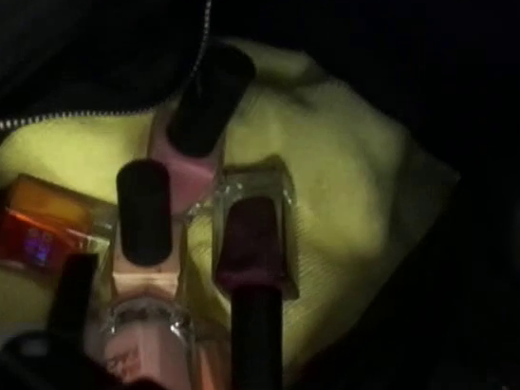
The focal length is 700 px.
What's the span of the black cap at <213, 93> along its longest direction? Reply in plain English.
Based on the photo, the length of the black cap at <213, 93> is estimated at 39 millimeters.
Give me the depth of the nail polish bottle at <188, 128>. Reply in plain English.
The image puts the nail polish bottle at <188, 128> at a depth of 229 millimeters.
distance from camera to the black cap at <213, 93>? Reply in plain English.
Seen from the camera, the black cap at <213, 93> lies at a depth of 219 millimeters.
